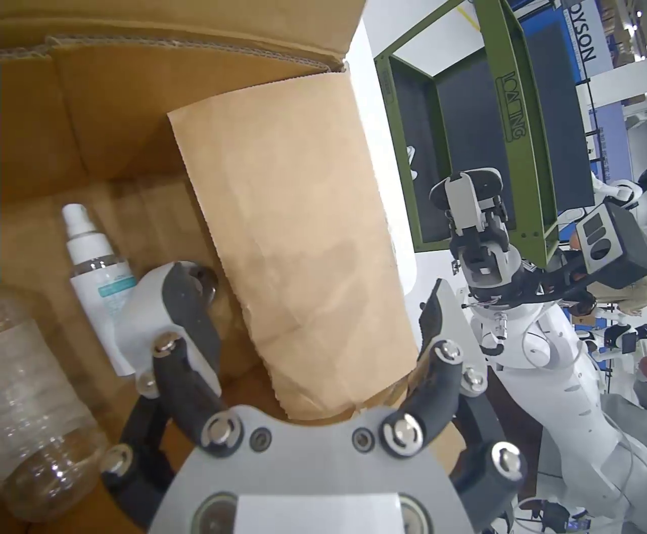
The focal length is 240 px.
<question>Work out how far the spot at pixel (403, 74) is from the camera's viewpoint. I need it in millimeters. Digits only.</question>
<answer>823</answer>
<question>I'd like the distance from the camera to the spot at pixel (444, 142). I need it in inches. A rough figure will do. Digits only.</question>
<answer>38</answer>
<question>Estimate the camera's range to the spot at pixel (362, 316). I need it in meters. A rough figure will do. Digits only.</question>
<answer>0.18</answer>
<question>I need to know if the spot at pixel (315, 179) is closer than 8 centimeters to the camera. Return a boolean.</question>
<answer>false</answer>
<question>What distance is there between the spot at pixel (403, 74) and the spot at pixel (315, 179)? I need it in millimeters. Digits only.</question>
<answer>968</answer>
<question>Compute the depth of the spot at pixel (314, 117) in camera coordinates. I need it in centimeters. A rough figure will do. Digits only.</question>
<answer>16</answer>
